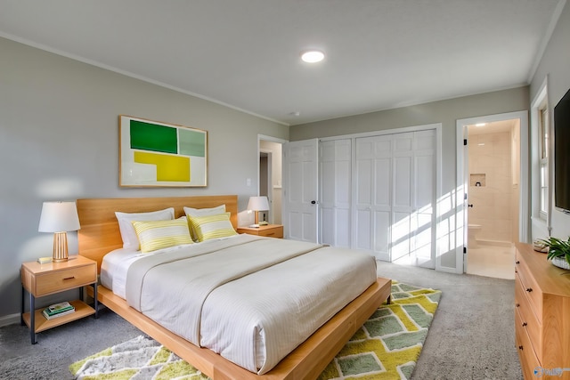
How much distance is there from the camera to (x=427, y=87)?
352cm

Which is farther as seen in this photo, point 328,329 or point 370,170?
point 370,170

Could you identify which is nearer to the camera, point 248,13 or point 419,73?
point 248,13

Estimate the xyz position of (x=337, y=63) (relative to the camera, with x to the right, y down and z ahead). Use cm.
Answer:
(53, -129, 282)

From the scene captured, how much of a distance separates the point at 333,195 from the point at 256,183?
1.44m

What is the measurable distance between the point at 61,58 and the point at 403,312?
405 centimetres

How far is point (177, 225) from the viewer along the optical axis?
9.91 feet

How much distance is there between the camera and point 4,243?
7.67ft

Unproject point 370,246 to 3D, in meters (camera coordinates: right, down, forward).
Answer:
(1.45, 0.96, 4.66)

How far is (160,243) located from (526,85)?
461 cm

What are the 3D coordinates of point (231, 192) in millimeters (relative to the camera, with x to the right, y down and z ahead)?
(-837, 41, 4297)

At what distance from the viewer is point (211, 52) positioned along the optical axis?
8.54 feet

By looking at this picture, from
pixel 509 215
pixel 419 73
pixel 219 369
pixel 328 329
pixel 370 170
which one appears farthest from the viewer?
pixel 509 215

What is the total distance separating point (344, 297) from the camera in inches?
83.6

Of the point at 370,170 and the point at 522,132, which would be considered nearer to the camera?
the point at 522,132

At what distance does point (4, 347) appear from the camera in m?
2.07

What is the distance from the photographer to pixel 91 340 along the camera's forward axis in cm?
219

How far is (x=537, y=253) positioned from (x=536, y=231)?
1.59 m

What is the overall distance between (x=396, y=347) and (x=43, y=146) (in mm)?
3464

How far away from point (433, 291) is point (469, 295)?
1.22 ft

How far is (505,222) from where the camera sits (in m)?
5.62

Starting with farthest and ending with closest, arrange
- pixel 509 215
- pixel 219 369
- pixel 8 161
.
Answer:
pixel 509 215 > pixel 8 161 > pixel 219 369

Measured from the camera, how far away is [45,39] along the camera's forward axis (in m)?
2.40
